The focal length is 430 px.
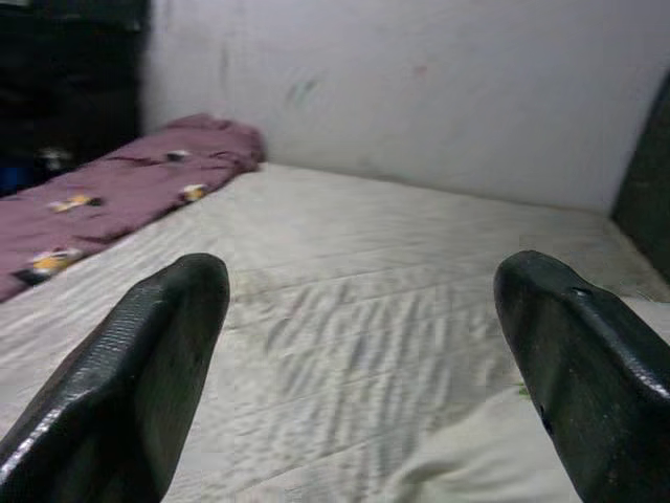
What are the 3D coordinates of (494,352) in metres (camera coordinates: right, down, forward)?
(0.270, 0.176, 0.743)

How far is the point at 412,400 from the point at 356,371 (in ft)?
0.319

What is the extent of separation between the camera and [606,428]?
64mm

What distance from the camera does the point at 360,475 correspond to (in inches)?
20.12

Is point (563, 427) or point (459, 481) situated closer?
point (563, 427)

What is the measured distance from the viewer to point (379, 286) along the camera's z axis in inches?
35.53

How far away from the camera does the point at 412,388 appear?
2.129ft

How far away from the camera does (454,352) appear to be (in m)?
0.732

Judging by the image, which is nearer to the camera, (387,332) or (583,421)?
(583,421)

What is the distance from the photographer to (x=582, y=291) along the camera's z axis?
0.075m

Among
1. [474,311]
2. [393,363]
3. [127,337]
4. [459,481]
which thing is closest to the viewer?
[127,337]

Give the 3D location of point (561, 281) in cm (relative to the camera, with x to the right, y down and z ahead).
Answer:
(4.2, 0.6, 8.1)

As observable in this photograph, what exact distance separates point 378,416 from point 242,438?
18.5 centimetres

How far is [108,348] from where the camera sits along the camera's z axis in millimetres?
62

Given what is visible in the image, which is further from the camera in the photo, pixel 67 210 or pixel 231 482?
pixel 67 210

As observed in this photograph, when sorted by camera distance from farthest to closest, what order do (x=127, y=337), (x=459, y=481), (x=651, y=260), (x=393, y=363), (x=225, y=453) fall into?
(x=651, y=260), (x=393, y=363), (x=225, y=453), (x=459, y=481), (x=127, y=337)

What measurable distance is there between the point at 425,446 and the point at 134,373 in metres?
0.440

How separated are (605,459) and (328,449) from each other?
1.725ft

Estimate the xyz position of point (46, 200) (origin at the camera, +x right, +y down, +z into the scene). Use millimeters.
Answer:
(-772, -134, 1123)

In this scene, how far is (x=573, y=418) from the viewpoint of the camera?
0.072 meters

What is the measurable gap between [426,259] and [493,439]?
25.07 inches

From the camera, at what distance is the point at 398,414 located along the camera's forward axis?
1.974 feet

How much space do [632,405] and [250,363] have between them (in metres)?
0.655
